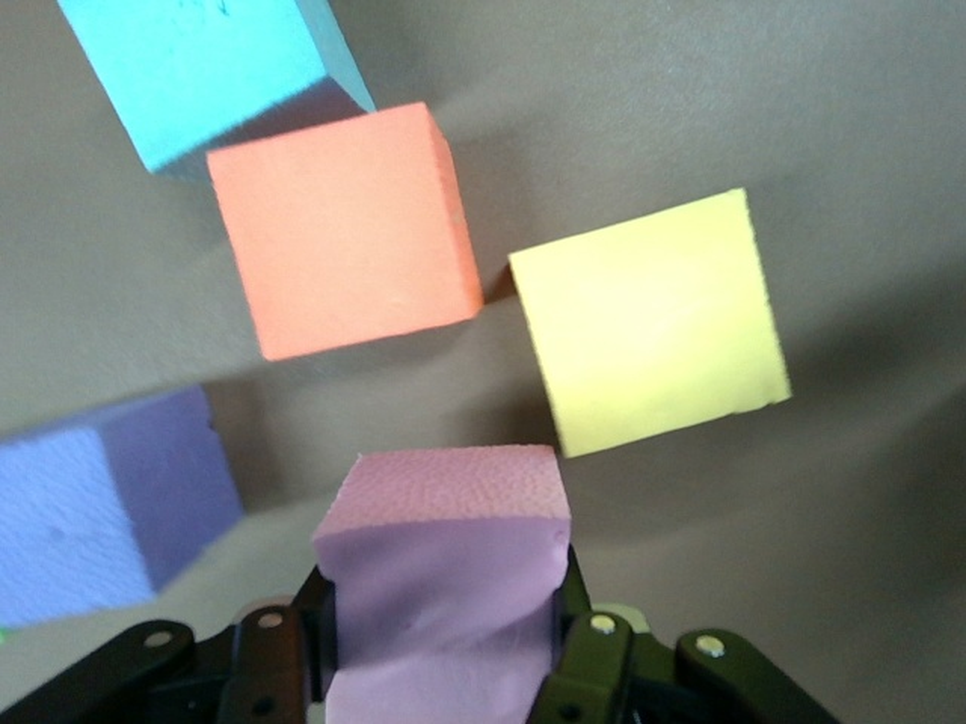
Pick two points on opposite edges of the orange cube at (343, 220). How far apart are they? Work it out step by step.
Physical size ~ 5.8 cm
Opposite edges: (321, 125), (371, 338)
Size in pixels = sqrt((371 - 321)**2 + (338 - 125)**2) = 219 px
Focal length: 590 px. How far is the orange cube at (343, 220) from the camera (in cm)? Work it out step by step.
Depth = focal length * physical size / size in pixels = 590 * 5.8 / 219 = 15.6 cm
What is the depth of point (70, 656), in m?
0.262
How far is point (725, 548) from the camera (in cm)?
23.0
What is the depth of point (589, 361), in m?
0.161
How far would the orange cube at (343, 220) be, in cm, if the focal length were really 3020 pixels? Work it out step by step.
Depth = focal length * physical size / size in pixels = 3020 * 5.8 / 219 = 80.0 cm
